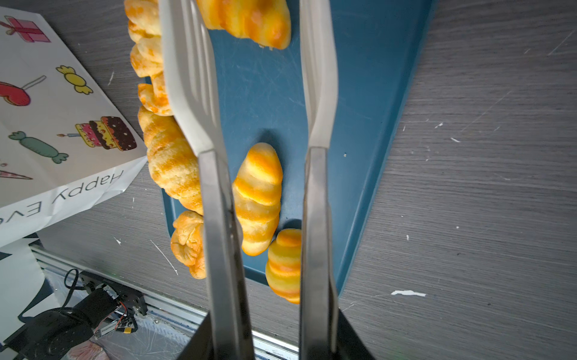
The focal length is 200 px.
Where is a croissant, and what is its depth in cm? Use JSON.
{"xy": [259, 178], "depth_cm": 20.3}
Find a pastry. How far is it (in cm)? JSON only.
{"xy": [283, 264], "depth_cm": 22.1}
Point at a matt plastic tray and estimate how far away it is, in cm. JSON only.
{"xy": [379, 29], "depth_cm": 15.8}
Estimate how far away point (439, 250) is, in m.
0.206
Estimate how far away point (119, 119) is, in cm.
27.5
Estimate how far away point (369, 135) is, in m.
0.186
